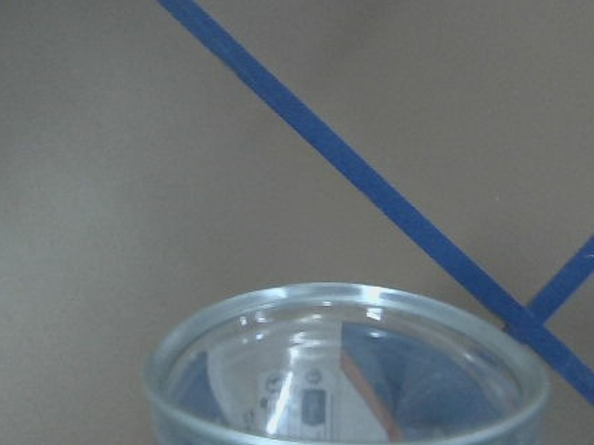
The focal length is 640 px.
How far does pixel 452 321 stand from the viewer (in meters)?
0.238

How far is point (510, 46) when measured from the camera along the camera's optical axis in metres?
0.255

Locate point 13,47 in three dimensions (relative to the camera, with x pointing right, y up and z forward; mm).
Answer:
(-113, 69, 251)

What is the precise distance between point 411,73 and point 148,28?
0.106m

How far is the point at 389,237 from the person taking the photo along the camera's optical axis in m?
0.254

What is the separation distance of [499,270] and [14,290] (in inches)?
7.58

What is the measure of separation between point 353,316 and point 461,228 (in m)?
0.069

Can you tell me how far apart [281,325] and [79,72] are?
0.132 m

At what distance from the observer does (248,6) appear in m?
0.253

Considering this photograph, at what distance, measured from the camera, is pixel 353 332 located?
0.675 ft

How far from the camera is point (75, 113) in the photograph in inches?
9.91

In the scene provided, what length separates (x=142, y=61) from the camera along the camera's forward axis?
252 millimetres

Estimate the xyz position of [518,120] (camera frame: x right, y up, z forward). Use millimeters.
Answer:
(87, 40, 255)

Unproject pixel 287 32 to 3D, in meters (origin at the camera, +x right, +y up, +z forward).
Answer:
(-0.004, 0.075, 0.253)

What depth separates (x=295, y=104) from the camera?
25.3 cm

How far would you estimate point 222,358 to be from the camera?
0.650 feet

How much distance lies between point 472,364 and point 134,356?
0.422ft

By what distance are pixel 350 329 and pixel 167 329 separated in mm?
83
